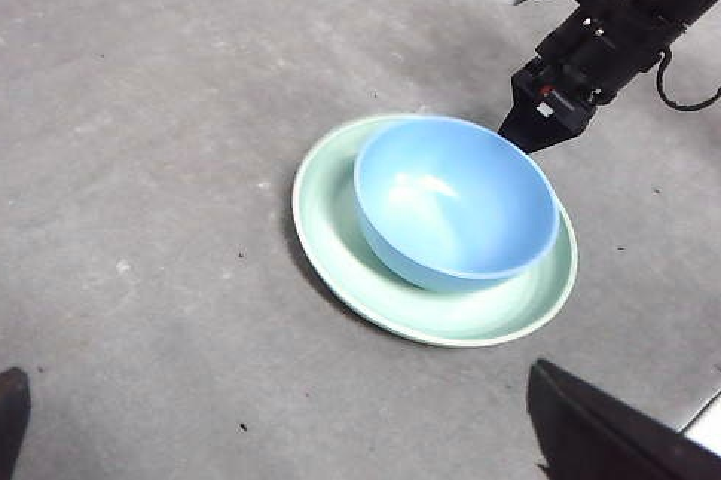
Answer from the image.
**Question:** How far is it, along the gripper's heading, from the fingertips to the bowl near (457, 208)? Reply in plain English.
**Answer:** Only counting the approach direction, the bowl is forward of the fingertip plane by 373 mm.

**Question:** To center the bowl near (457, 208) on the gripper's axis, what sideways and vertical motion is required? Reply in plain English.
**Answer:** To center the bowl near (457, 208) on the tool axis, the gripper moves 130 mm right and 98 mm down.

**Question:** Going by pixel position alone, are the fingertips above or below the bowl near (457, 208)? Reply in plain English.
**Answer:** In the photo, the fingertips are below the bowl near (457, 208).

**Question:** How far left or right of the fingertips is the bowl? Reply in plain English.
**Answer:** The side offset from the fingertips to the bowl works out to 130 mm right.

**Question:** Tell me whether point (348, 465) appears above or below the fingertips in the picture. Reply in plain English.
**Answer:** Point (348, 465) appears below the fingertips in the picture.

